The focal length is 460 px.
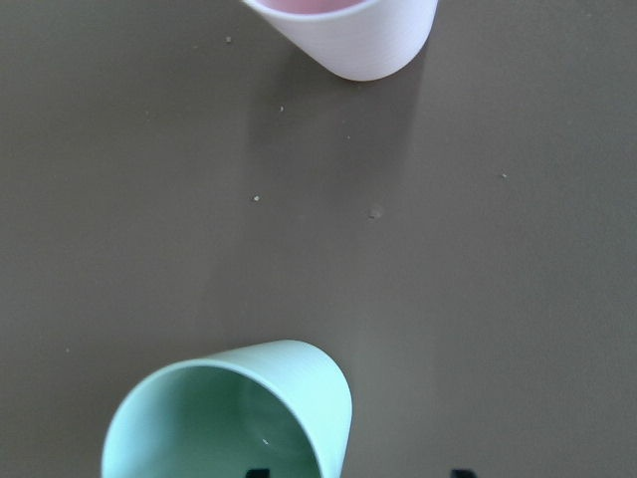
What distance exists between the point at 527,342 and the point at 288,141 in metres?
0.139

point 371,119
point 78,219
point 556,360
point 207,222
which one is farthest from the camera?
point 78,219

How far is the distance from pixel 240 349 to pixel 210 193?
0.258 feet

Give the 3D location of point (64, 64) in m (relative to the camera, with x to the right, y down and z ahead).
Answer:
(-0.145, -0.098, 0.260)

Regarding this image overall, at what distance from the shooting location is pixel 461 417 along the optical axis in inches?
7.84

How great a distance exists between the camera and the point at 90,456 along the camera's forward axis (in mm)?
251

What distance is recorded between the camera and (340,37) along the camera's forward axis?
0.148 metres

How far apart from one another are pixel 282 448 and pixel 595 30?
229 millimetres

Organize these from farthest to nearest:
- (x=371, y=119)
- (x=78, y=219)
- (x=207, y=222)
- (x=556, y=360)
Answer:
(x=78, y=219) > (x=207, y=222) > (x=371, y=119) > (x=556, y=360)

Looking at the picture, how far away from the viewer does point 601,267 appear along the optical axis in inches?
7.31

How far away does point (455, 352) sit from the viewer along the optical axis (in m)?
0.200

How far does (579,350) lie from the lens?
18.7cm

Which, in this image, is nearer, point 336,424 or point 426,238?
point 336,424

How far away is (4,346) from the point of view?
268mm

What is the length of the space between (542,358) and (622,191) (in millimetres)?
75

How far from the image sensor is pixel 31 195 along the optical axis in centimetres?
26.4

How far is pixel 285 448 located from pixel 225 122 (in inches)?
6.36

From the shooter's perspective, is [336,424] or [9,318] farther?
[9,318]

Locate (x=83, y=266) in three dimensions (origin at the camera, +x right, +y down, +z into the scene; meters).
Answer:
(-0.130, 0.016, 0.254)

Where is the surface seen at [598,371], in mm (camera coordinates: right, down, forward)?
(113, 54, 185)

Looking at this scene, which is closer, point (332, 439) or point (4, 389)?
point (332, 439)

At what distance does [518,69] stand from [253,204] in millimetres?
133

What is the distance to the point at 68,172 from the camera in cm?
25.8
